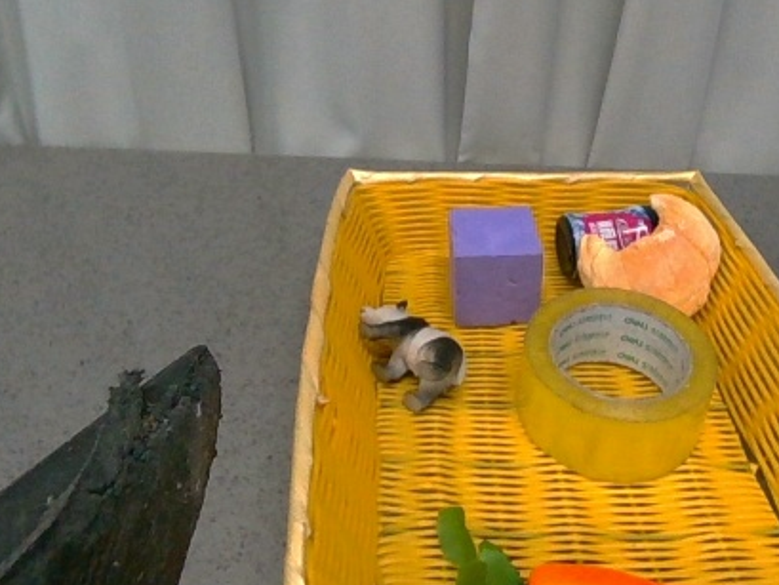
Can you tell me if the tape is right or left of the yellow basket near (772, 515) in this shot? -> left
To move toward the tape, should the gripper go up or down in the image? -> down
down or up in the image to keep the gripper away from the yellow basket near (772, 515)? -> up
